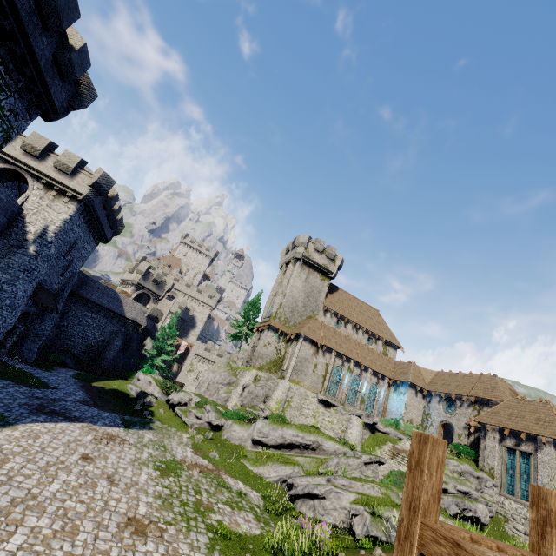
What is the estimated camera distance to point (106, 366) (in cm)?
3741

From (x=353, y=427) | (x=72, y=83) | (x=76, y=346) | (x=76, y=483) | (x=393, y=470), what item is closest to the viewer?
(x=76, y=483)

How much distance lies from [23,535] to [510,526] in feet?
100

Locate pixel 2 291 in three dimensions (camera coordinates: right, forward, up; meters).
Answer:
(-19.86, 20.02, -0.97)

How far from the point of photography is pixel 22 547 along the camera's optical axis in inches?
236

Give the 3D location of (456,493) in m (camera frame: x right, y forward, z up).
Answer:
(12.83, 19.98, -15.52)

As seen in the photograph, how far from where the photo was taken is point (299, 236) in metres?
42.8

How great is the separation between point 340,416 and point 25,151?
3811 centimetres

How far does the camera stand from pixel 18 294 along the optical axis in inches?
817

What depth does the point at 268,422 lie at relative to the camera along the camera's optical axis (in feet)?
71.0

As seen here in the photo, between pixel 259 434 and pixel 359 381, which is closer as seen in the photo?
pixel 259 434

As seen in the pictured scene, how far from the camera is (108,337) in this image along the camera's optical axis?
127ft

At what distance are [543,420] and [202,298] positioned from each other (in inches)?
2412

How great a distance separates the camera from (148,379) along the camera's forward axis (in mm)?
28875

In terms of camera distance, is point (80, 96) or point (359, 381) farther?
point (359, 381)

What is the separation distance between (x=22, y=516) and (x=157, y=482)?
5.69m

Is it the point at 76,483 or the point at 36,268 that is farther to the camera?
the point at 36,268

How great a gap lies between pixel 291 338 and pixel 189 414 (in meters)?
16.3

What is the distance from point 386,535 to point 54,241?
29.1 meters

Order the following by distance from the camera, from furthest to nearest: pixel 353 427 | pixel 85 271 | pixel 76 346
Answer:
pixel 85 271 → pixel 76 346 → pixel 353 427

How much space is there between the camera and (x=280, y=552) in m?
10.1

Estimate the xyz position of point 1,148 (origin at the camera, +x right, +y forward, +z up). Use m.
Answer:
(-13.66, 13.73, 6.41)

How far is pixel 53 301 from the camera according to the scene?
27109mm
